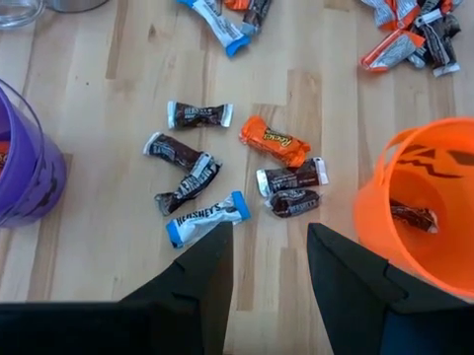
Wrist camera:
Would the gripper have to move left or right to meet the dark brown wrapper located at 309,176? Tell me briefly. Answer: Hmm, right.
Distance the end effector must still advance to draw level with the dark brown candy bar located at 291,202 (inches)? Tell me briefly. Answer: It's 8.7 in.
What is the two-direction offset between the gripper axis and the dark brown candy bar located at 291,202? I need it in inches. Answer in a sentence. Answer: Move the gripper 1.6 in to the right and 3.3 in down.
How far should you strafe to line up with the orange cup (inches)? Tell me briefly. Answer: Should be 8.5 in to the right.
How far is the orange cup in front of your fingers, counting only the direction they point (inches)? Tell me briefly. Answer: 8.4 in along the approach axis.
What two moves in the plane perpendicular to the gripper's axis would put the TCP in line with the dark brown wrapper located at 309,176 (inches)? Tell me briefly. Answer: Move 2.5 in to the right and 2.5 in down.
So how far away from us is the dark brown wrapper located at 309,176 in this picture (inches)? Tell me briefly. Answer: The depth is 14.3 in.
